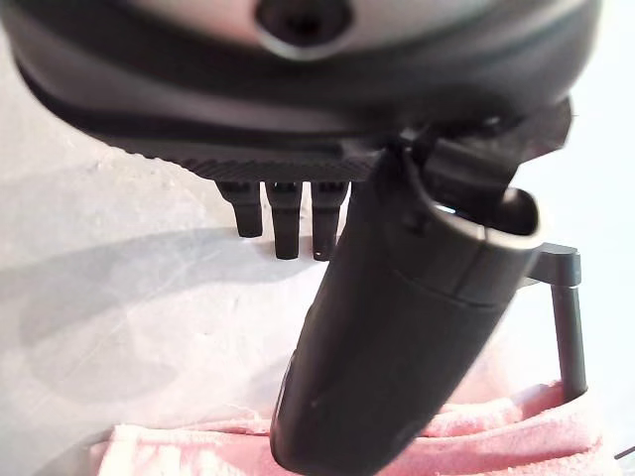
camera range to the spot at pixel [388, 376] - 65 mm
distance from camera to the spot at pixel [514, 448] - 200 mm
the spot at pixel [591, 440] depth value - 198 mm
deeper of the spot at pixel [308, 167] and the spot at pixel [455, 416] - the spot at pixel [455, 416]
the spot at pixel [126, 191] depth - 195 mm
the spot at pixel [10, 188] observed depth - 183 mm
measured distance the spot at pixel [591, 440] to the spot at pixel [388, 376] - 238 mm
